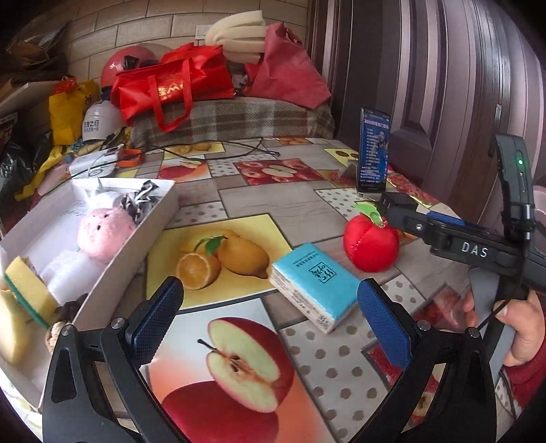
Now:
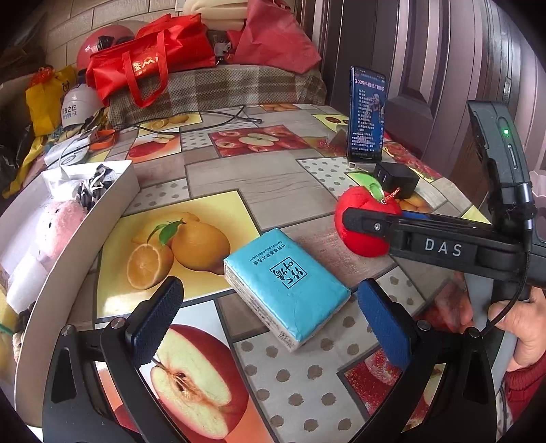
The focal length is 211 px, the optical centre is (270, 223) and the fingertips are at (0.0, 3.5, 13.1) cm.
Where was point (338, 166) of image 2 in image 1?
[349, 195]
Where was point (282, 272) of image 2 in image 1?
[317, 272]
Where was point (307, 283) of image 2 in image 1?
[336, 280]
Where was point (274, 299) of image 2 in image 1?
[314, 290]
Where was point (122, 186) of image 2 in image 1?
[168, 202]
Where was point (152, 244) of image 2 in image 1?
[199, 254]
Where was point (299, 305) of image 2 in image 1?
[333, 295]
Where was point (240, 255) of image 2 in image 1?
[284, 260]
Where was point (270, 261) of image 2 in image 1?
[308, 264]
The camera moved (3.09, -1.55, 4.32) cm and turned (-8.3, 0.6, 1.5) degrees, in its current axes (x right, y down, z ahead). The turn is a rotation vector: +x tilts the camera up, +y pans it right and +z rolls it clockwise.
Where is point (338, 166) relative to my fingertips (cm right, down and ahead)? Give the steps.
Same point in image 1: (349, 195)
Lens distortion: small
Corrected for the turn = (349, 195) rotated by (8.3, -0.6, -1.5) degrees = (348, 161)
Disparity in x = 348 − 338 = 10 px
Pixels from centre = 348 − 270 = 78 px
Depth = (focal length × move right − pixels from centre × move ahead) / disparity = (211 × 3.09 − 78 × 4.32) / 10 = (651.99 − 336.96) / 10 = 315.03 / 10 = 31.5 cm
Right of the camera ≈ 10.9 cm
Down from the camera ≈ -9.1 cm
From the fingertips = (right, down, depth) − fingertips = (10.9, -9.1, 31.5) − (0.0, 3.5, 13.1) = (10.9, -12.6, 18.4) cm
Between the fingers? no
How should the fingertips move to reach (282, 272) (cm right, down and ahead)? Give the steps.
Same point in image 1: (317, 272)
Lens distortion: too large to triangulate
Depth ≈ 12.8 cm
Right of the camera = (x − centre x) × depth / focal length = (282 − 270) × 12.8 / 211 = 0.7 cm
Down from the camera = (y − centre y) × depth / focal length = (272 − 223) × 12.8 / 211 = 3.0 cm
From the fingertips = (right, down, depth) − fingertips = (0.7, 3.0, 12.8) − (0.0, 3.5, 13.1) = (0.7, -0.5, -0.3) cm
Between the fingers? yes
